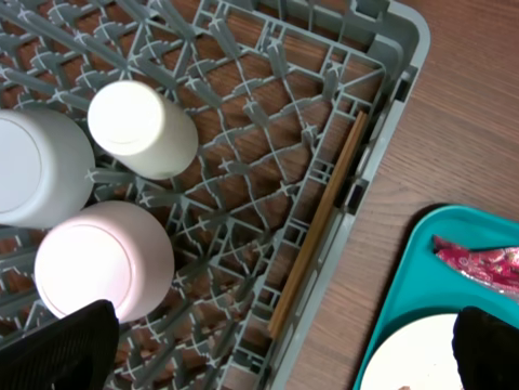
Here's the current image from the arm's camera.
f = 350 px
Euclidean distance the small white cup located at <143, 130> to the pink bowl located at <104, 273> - 12.6 cm
